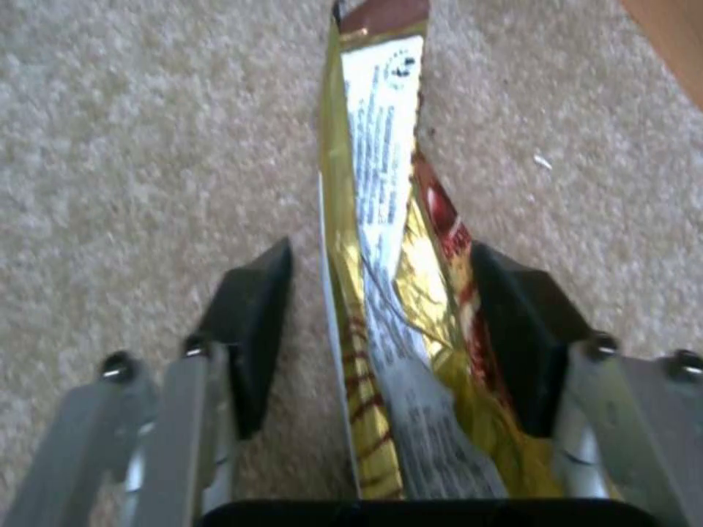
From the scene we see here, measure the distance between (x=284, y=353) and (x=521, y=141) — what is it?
130 millimetres

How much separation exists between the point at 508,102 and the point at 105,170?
0.566 feet

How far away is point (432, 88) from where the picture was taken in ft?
0.54

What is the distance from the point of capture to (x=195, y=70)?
0.14m

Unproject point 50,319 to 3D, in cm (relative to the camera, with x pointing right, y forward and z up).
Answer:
(-9.1, 10.6, -1.3)

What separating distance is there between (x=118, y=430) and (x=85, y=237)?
0.225ft

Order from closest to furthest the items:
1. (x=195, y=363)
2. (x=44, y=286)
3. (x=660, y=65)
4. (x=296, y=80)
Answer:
(x=195, y=363) → (x=44, y=286) → (x=296, y=80) → (x=660, y=65)

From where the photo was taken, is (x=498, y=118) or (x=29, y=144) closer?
(x=29, y=144)

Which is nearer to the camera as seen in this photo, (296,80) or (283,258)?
(283,258)

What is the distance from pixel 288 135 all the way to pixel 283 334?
0.199 feet

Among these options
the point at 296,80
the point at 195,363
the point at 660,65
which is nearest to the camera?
the point at 195,363

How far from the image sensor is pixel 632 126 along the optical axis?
7.29 inches

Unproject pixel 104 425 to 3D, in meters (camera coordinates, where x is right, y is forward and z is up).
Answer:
(-0.046, 0.065, -0.023)

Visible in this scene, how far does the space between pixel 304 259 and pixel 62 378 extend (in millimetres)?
76

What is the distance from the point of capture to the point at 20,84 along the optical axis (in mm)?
125

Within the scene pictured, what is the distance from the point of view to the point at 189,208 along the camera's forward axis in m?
0.12

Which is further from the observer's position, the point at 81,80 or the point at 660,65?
the point at 660,65

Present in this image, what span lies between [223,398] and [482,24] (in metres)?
0.19

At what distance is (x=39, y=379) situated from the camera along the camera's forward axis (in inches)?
3.96

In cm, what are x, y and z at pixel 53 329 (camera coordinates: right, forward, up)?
(-8.9, 10.5, -1.5)

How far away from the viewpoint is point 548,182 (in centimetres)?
16.1

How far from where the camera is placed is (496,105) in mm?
169

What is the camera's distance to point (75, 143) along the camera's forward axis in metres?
0.12
